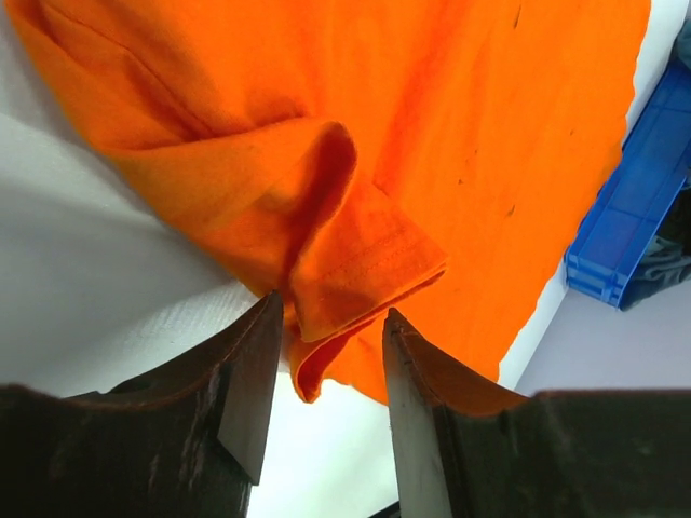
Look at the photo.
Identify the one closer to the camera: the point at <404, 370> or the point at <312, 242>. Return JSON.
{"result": "point at <404, 370>"}

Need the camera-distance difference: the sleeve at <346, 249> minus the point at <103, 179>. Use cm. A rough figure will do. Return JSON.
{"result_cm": 5}

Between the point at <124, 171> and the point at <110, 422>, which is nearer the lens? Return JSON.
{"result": "point at <110, 422>"}

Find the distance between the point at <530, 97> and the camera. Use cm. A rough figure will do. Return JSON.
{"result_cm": 27}

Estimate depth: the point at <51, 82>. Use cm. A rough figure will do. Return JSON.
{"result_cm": 8}

